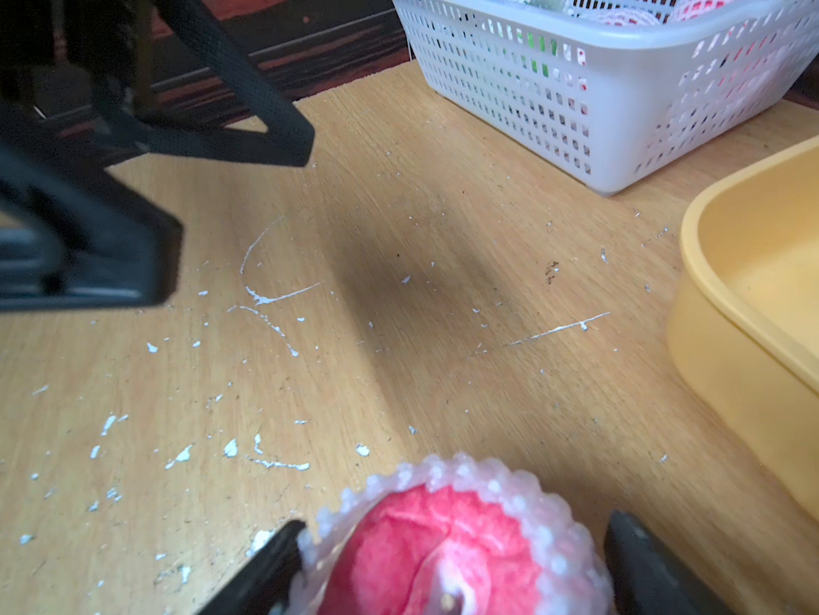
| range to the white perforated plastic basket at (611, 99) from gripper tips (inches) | 8.6 |
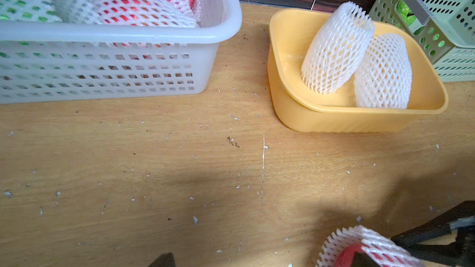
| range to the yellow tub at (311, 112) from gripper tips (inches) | 6.2 |
